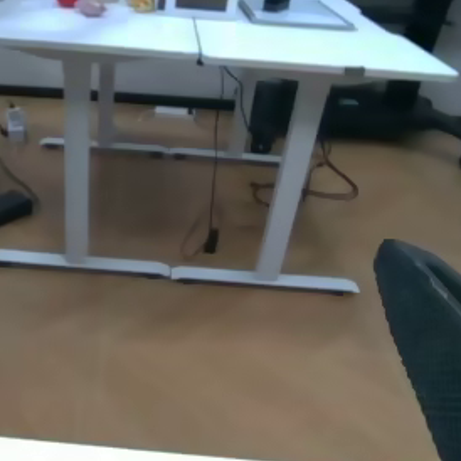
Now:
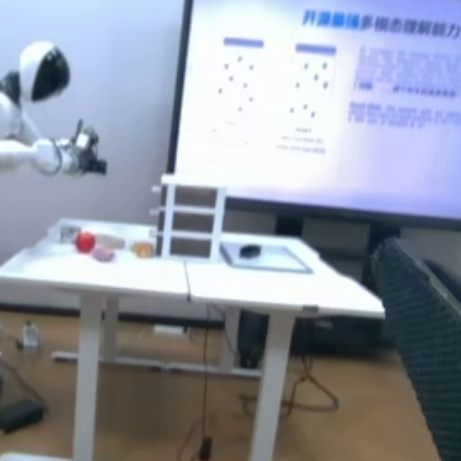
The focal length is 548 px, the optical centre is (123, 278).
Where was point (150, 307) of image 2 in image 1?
[151, 83]
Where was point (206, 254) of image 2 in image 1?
[221, 8]
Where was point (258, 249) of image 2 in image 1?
[286, 1]
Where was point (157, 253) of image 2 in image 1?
[159, 5]
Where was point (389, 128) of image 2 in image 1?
out of view
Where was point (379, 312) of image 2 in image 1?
[439, 75]
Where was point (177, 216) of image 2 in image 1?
out of view
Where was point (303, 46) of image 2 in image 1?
out of view
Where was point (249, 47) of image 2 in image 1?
out of view
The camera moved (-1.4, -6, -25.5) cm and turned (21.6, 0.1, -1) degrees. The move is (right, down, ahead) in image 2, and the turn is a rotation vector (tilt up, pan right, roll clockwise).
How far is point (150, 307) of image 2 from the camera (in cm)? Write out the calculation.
Match in image 1: (151, 83)
Lens distortion: small
Corrected for the turn = (151, 83) rotated by (-21.6, -0.1, 1) degrees = (150, 298)
Parallax in y = 298 - 307 = -9 px, too small to triangulate
Depth ≈ 351.9 cm
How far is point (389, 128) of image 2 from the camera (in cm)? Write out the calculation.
Match in image 1: out of view, so can't triangulate
Depth ≈ 271.1 cm
